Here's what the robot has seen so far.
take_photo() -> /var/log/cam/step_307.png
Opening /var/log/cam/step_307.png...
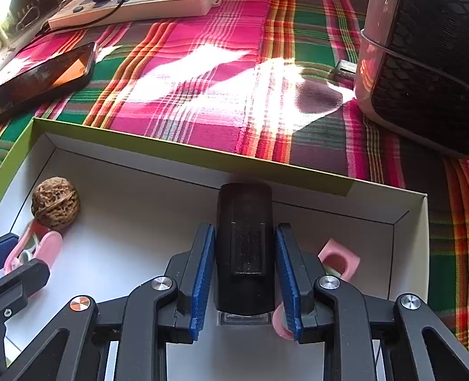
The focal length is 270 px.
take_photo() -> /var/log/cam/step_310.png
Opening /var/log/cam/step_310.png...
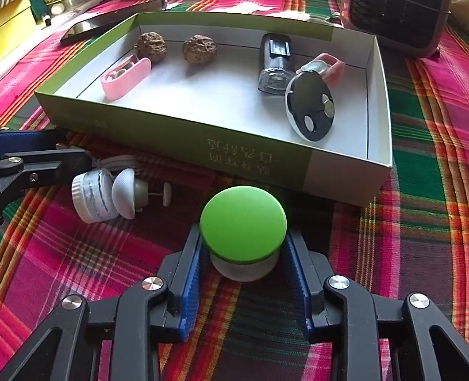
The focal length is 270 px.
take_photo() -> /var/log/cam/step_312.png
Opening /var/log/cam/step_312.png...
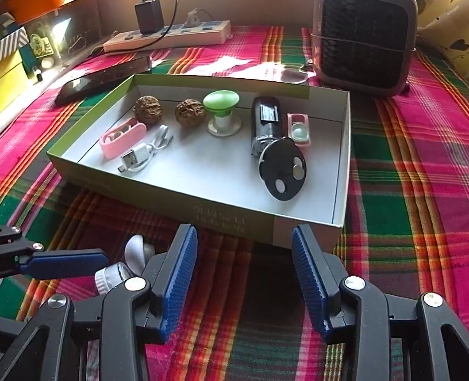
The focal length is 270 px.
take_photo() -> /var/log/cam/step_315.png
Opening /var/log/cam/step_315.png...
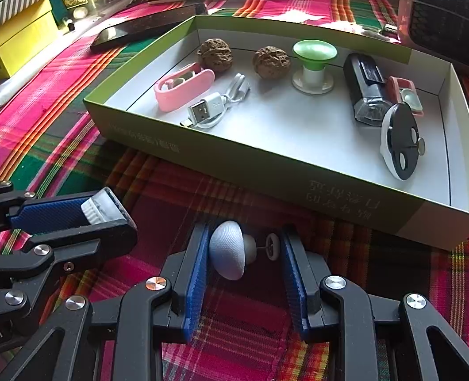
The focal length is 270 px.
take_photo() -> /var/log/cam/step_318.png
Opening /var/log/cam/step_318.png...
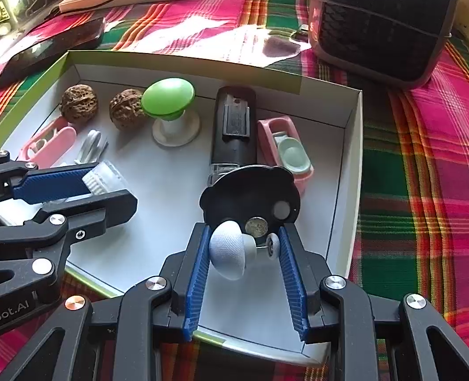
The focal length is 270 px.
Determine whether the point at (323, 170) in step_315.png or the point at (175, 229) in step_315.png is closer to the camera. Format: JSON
{"answer": "point at (323, 170) in step_315.png"}
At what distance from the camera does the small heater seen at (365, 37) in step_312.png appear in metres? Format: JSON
{"answer_m": 0.225}
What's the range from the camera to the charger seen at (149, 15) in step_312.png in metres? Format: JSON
{"answer_m": 0.413}
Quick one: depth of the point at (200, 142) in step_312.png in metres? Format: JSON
{"answer_m": 0.243}
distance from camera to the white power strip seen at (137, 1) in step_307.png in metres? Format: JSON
{"answer_m": 0.252}
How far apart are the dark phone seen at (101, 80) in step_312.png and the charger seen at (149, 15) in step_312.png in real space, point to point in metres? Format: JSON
{"answer_m": 0.181}
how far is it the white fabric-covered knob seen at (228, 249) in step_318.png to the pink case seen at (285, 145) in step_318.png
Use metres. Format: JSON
{"answer_m": 0.065}
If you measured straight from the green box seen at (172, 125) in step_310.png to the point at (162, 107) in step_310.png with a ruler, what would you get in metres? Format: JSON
{"answer_m": 0.065}
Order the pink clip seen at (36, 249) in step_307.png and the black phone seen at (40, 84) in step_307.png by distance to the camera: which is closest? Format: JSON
{"answer": "pink clip"}
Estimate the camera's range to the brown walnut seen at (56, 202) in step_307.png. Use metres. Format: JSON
{"answer_m": 0.128}
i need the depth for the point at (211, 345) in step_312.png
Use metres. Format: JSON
{"answer_m": 0.134}
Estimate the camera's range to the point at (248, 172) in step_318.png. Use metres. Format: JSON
{"answer_m": 0.120}
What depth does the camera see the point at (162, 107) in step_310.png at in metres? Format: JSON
{"answer_m": 0.187}
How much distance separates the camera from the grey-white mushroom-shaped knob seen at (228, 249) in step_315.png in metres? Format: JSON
{"answer_m": 0.106}
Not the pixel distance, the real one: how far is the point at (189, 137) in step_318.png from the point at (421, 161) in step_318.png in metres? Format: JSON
{"answer_m": 0.162}
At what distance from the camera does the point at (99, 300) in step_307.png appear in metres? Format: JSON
{"answer_m": 0.125}
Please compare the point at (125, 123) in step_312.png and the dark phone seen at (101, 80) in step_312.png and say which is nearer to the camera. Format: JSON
{"answer": "point at (125, 123) in step_312.png"}
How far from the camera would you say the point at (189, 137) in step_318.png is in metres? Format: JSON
{"answer_m": 0.170}
